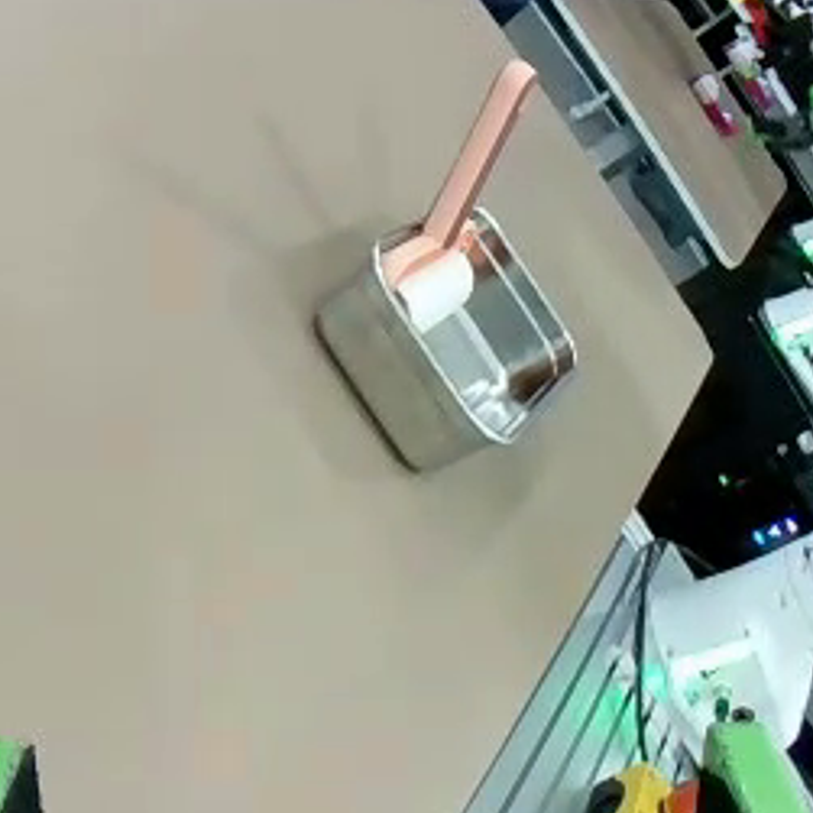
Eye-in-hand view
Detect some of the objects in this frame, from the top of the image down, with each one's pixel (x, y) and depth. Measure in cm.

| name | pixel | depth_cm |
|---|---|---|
| pink handled brush | [432, 273] | 64.6 |
| metal rectangular container | [468, 383] | 71.8 |

